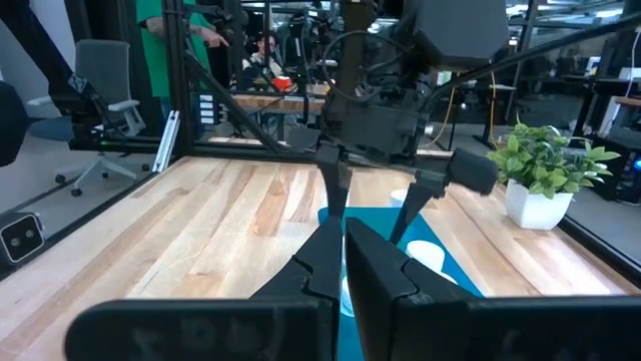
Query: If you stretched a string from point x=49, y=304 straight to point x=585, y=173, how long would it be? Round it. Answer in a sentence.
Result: Measured point to point, point x=49, y=304 and point x=585, y=173 are 0.67 m apart.
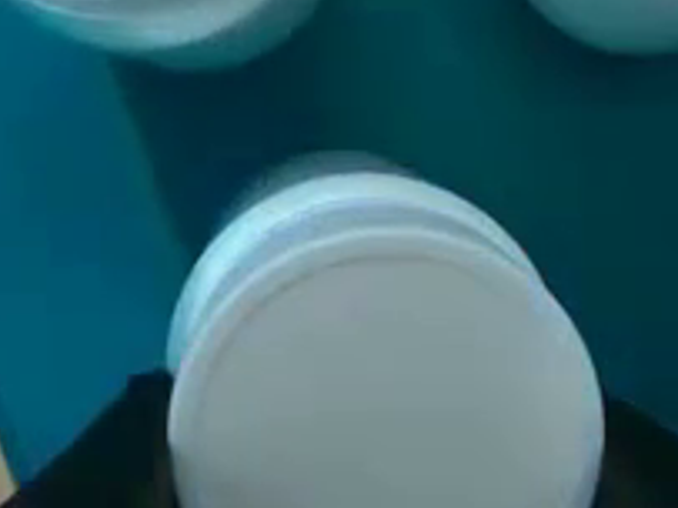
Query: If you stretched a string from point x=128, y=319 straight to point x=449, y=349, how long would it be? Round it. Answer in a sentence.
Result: Measured point to point, point x=128, y=319 and point x=449, y=349 are 0.08 m apart.
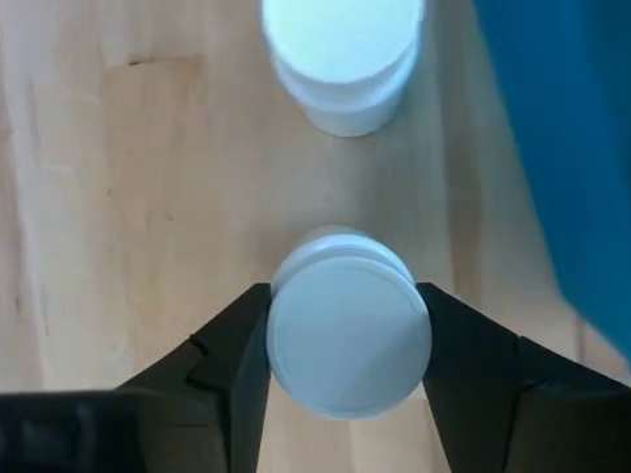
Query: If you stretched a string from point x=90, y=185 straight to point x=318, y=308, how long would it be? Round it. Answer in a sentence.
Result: Measured point to point, point x=90, y=185 and point x=318, y=308 are 0.13 m apart.
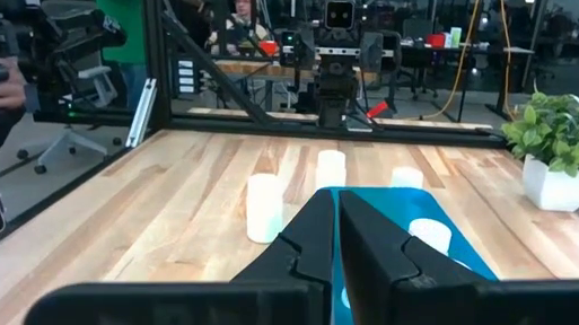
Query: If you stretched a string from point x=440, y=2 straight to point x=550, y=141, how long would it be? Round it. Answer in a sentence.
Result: Measured point to point, point x=440, y=2 and point x=550, y=141 are 4.14 m apart.
